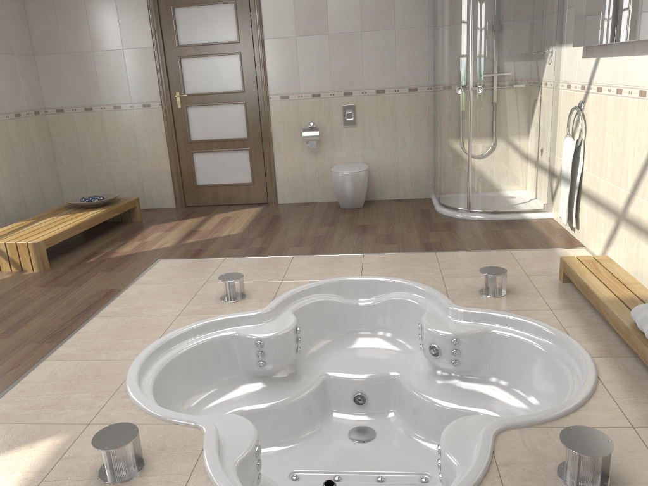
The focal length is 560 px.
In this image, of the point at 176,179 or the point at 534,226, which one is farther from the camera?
the point at 176,179

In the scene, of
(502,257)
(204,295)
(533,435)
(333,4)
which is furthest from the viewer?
(333,4)

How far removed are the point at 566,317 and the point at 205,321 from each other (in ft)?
6.07

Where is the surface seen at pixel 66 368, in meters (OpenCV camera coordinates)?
(-1.20, 0.59, 2.61)

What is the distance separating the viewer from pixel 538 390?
2.70 meters

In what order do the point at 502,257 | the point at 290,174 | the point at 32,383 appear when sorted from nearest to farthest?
the point at 32,383, the point at 502,257, the point at 290,174

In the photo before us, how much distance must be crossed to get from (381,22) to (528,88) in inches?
60.3

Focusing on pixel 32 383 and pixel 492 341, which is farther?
pixel 492 341

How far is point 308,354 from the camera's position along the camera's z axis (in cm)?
334

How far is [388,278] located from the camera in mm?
3426

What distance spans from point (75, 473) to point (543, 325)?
209cm

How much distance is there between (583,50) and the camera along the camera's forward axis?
12.3 ft

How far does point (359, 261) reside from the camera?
3814 mm

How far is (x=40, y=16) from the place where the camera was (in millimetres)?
5362

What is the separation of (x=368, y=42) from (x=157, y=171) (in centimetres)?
244

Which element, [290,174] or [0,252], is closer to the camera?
[0,252]

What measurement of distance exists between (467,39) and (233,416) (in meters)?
3.40

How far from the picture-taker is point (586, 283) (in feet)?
9.33

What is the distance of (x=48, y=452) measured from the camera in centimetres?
202

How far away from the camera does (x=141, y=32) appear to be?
5312mm

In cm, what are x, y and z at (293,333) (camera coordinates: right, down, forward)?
(-17, 49, 303)

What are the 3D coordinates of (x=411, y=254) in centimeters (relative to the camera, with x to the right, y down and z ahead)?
(61, 8, 389)

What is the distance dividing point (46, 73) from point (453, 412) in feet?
16.4
